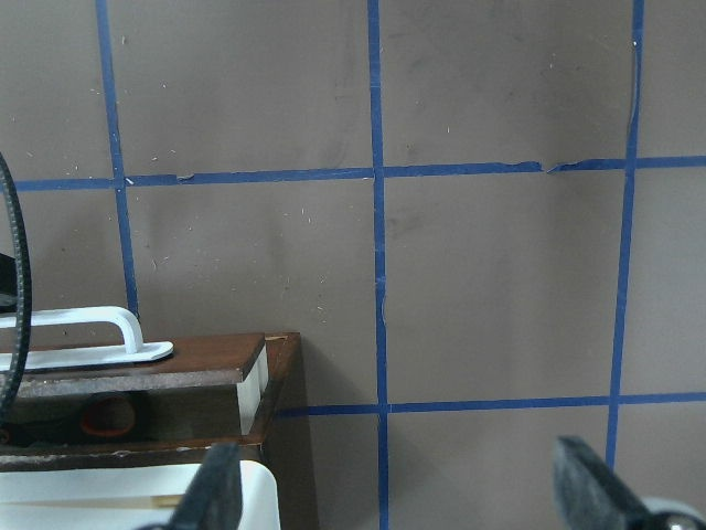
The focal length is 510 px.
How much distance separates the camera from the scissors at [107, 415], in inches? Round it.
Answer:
That's 15 inches.
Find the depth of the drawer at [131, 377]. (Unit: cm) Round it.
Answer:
Looks like 35 centimetres.
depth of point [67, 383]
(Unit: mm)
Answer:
Maybe 356 millimetres.
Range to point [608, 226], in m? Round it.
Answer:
Depth: 0.49 metres.
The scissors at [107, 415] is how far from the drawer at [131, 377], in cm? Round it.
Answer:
Close to 5 centimetres.
